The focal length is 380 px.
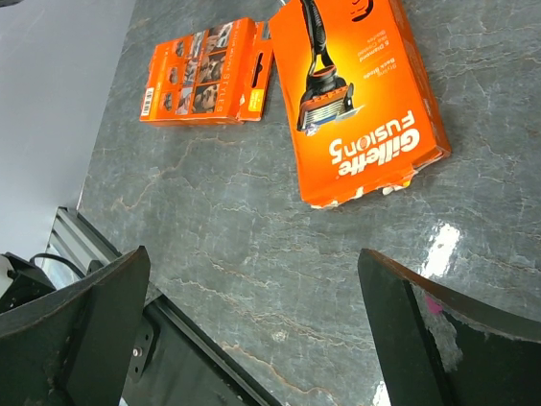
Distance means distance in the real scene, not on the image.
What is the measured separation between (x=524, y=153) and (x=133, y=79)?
1.688 feet

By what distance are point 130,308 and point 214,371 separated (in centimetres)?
24.7

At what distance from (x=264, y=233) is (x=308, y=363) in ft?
0.363

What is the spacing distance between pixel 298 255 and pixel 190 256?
14.3 centimetres

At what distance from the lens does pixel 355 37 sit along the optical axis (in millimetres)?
269

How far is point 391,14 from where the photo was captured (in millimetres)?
252

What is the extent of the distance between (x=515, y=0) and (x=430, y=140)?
9.9 centimetres

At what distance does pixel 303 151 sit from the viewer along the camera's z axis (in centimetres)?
28.8

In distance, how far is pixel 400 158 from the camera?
0.762ft

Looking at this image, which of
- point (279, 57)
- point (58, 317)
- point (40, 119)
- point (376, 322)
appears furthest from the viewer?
point (40, 119)

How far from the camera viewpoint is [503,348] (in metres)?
0.064

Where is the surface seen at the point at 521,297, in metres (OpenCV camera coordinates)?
(0.132, 0.050, 0.200)

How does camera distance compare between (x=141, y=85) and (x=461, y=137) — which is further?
(x=141, y=85)

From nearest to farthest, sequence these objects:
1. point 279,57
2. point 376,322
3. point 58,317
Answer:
point 58,317
point 376,322
point 279,57

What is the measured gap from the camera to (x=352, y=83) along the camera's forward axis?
0.266 metres

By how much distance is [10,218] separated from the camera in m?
0.637

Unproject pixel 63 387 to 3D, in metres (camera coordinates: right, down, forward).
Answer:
(-0.047, 0.042, 0.082)

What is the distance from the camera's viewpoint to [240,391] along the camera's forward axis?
32.0 cm

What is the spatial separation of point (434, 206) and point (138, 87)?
17.91 inches

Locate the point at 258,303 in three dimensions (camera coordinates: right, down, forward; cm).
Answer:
(-1.0, 8.6, 32.0)

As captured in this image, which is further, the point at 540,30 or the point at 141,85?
the point at 141,85

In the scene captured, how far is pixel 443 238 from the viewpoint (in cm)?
23.0
